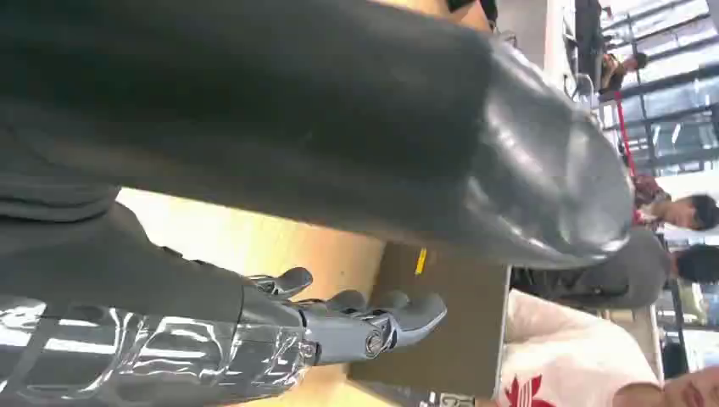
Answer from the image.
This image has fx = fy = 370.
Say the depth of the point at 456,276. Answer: approximately 16.6 inches
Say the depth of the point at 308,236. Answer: approximately 18.5 inches
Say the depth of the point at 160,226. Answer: approximately 12.7 inches
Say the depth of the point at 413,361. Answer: approximately 16.2 inches
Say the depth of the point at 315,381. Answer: approximately 18.4 inches
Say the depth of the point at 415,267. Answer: approximately 19.8 inches
